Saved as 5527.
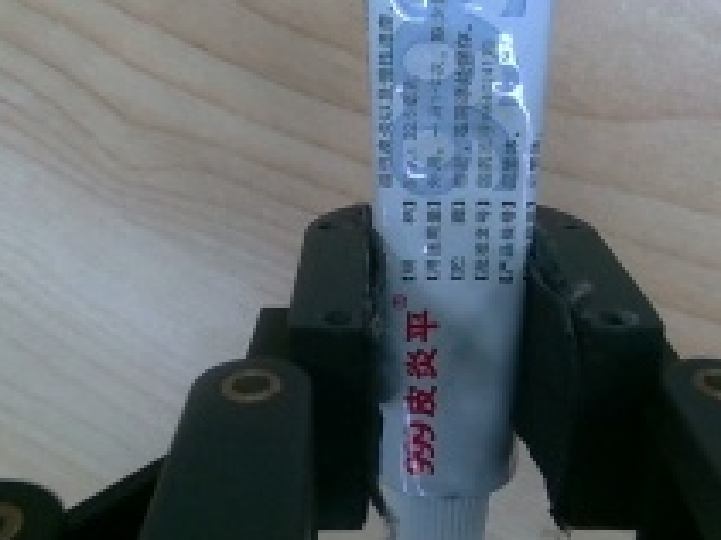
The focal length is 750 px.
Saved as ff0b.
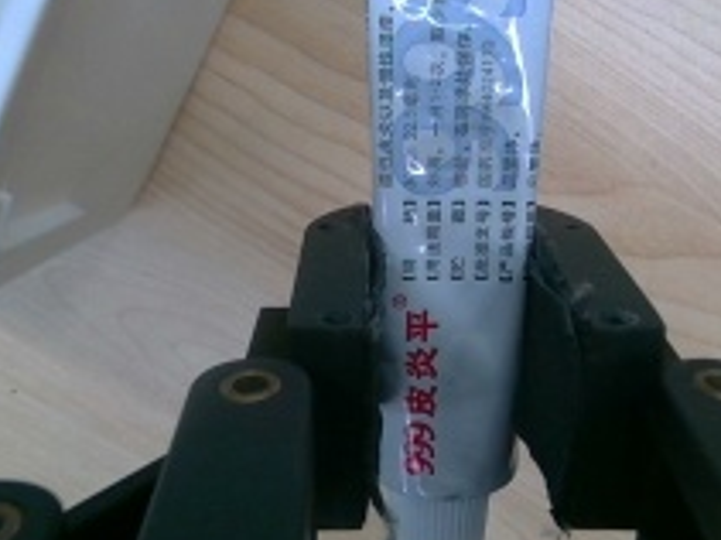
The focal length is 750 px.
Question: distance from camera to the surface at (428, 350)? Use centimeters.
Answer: 9.2

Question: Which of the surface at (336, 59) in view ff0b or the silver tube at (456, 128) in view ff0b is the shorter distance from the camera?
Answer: silver tube at (456, 128) in view ff0b

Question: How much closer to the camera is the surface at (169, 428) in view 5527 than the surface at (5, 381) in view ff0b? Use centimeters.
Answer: 10.7

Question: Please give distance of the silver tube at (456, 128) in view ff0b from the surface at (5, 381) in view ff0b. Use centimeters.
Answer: 24.3

